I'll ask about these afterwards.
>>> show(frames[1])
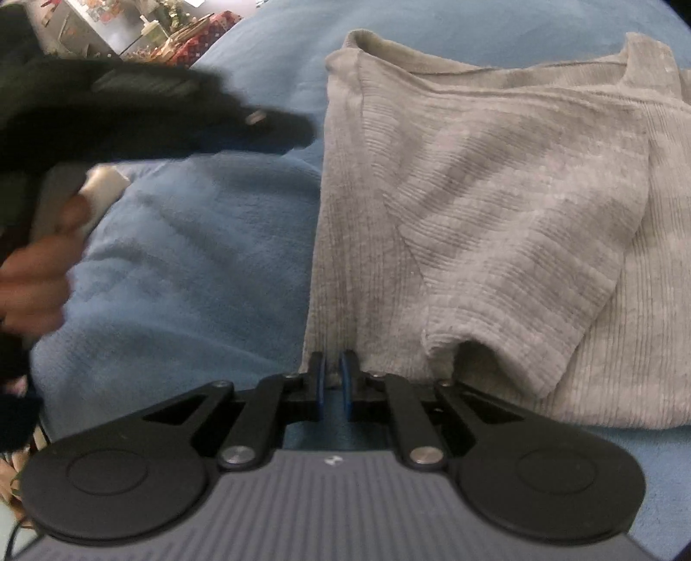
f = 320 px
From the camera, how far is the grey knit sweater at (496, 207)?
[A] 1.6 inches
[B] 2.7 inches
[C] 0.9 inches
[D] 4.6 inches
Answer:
D
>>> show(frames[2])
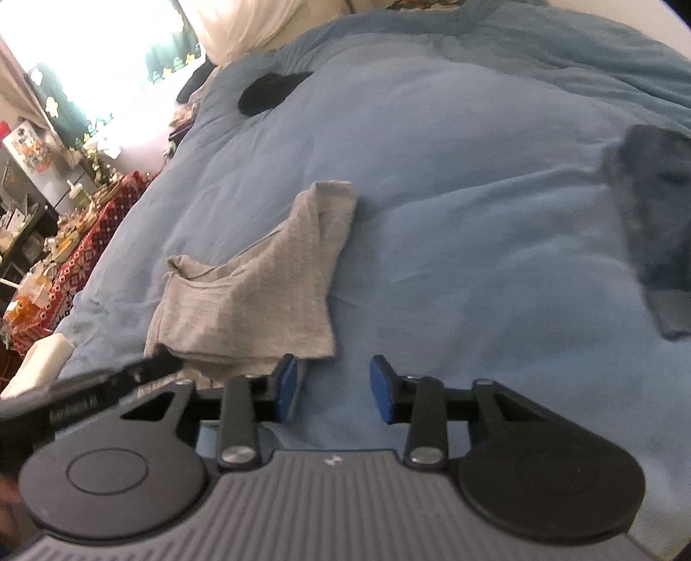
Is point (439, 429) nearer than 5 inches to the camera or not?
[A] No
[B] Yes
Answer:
B
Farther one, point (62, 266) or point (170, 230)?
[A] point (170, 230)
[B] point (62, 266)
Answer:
B
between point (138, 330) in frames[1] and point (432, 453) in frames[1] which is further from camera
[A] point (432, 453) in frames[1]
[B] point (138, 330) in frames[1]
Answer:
B
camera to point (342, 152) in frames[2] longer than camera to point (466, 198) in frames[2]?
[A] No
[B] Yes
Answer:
B
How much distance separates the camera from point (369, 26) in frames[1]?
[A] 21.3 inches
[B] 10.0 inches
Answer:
B
